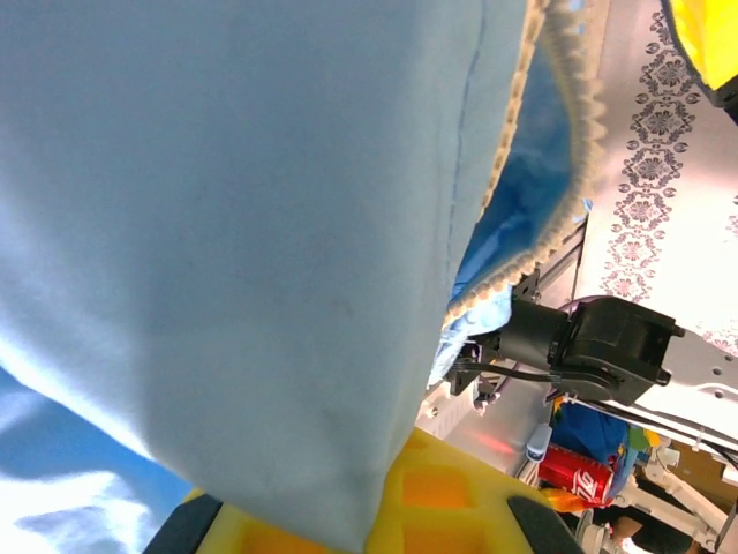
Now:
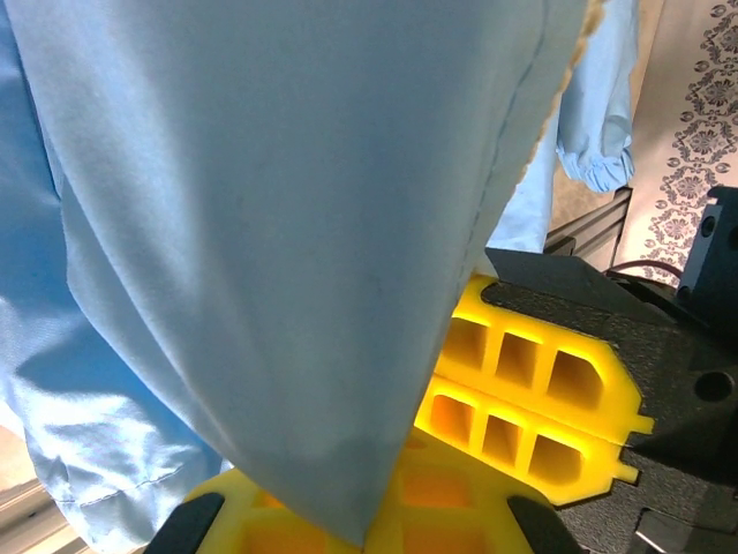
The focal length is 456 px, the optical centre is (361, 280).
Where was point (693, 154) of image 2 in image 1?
[641, 179]
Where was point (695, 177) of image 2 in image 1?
[645, 201]
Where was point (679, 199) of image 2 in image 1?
[632, 222]
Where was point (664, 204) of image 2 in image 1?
[619, 228]
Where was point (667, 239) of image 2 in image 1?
[624, 261]
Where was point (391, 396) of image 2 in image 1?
moved
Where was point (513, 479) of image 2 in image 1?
on the gripper
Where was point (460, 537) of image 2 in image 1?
on the gripper
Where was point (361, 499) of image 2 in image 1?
on the gripper
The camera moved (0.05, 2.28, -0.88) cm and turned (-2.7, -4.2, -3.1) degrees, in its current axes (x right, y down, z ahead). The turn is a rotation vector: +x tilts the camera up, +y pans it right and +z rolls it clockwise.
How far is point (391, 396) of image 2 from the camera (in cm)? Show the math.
Same point in image 1: it moved, so can't triangulate
Depth by eye ~ 6.5 cm
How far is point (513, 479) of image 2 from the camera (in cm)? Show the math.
Same point in image 1: it moves with the camera, so can't triangulate
Depth by eye ~ 6.9 cm
